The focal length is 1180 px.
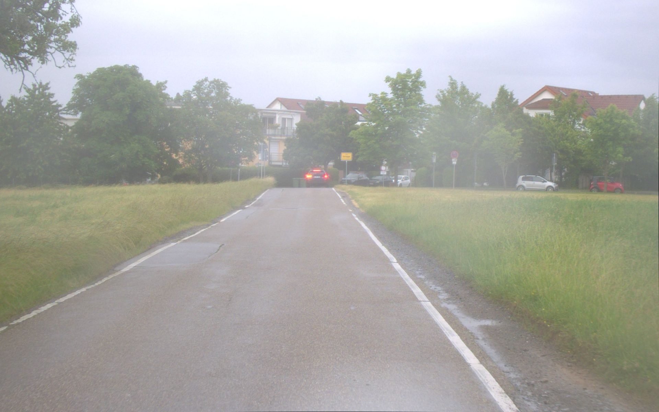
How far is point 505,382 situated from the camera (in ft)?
28.8

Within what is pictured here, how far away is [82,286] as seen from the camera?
16.3 meters

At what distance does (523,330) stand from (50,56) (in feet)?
41.8

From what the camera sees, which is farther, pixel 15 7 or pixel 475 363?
pixel 15 7

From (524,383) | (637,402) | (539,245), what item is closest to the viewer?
(637,402)

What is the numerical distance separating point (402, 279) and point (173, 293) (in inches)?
151

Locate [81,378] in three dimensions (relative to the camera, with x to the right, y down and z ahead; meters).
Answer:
(-1.78, 1.28, 8.54)

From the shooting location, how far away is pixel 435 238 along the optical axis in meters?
22.8

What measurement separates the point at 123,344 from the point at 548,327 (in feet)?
13.7

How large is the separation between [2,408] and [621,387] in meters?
4.33

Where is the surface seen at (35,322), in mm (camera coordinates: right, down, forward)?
(-2972, 1217, 11974)

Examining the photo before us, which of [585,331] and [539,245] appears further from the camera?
[539,245]

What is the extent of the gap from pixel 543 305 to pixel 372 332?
6.66ft

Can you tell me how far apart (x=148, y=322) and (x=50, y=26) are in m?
8.94

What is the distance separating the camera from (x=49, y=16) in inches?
743

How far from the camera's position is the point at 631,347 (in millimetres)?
9110

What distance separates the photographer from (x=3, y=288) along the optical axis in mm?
12472

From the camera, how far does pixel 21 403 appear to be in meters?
7.74

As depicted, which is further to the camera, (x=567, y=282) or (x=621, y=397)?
(x=567, y=282)

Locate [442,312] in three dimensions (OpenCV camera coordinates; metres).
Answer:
(1.27, 1.21, 12.96)

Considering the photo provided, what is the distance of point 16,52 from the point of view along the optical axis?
18.3m

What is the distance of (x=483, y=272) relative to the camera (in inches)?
640

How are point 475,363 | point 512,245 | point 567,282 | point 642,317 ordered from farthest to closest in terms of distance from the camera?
1. point 512,245
2. point 567,282
3. point 642,317
4. point 475,363
